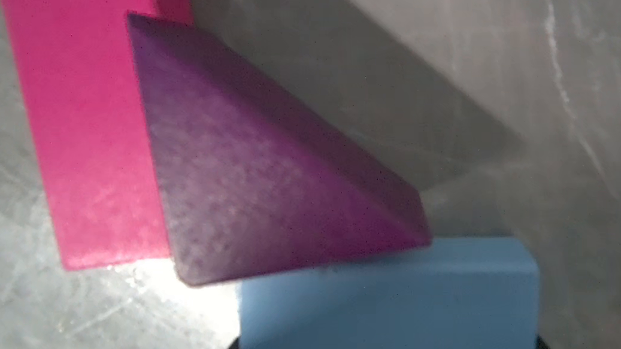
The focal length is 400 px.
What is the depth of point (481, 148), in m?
0.093
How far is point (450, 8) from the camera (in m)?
0.090
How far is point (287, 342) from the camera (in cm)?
7.8
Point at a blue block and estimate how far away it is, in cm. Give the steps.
Pixel: (414, 327)
Edges: (240, 323), (536, 319)
Span in the image = sqrt((536 - 240)^2 + (323 - 319)^2) = 296 px
Real span ≈ 5.7 cm
Distance = focal length * real span / span in the image = 400 * 5.7 / 296 = 7.7 cm
